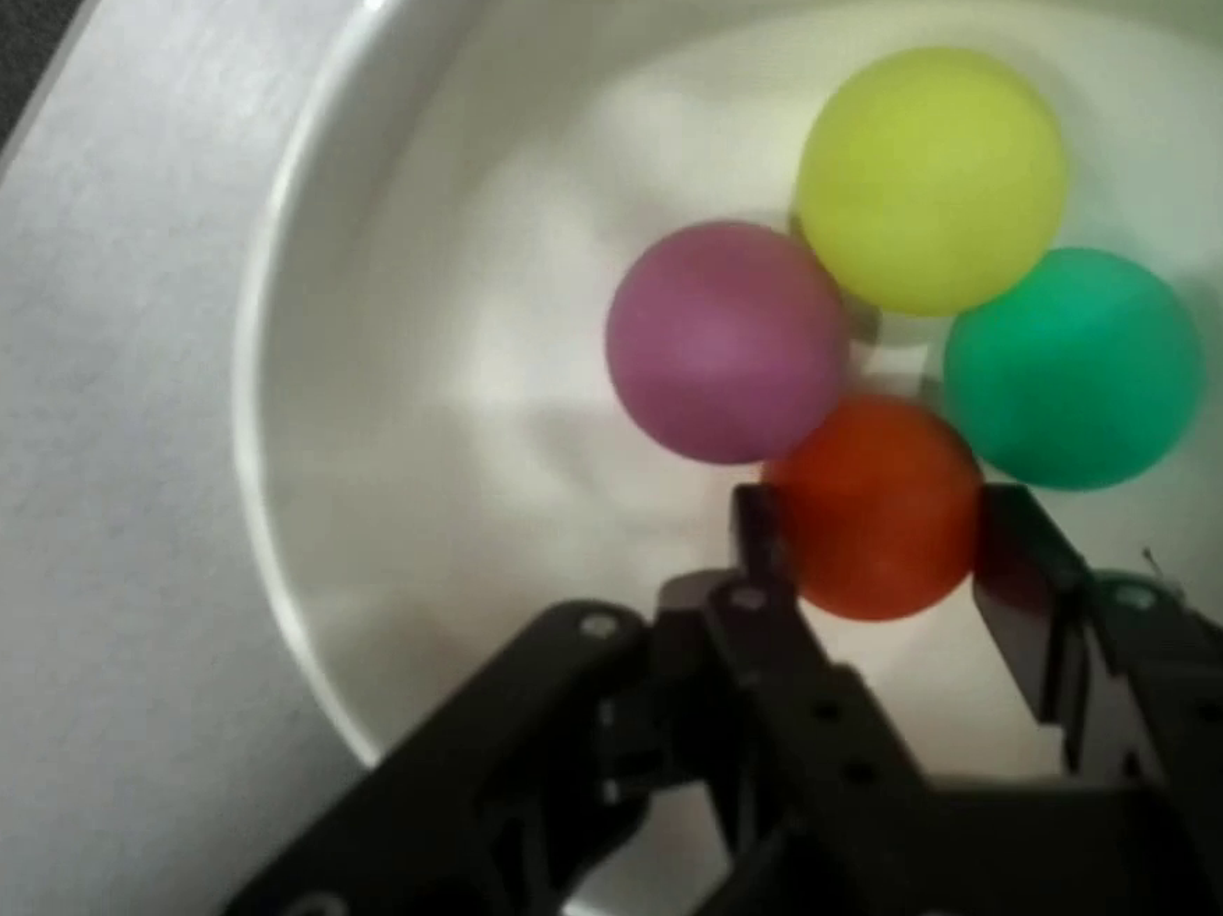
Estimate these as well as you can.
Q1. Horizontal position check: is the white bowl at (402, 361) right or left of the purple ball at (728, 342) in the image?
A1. left

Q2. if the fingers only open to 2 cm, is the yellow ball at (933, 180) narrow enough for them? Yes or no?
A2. no

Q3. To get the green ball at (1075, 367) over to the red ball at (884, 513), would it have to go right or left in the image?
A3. left

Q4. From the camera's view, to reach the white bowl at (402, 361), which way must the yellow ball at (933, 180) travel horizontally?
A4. left

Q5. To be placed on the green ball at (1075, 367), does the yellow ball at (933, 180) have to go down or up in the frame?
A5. down

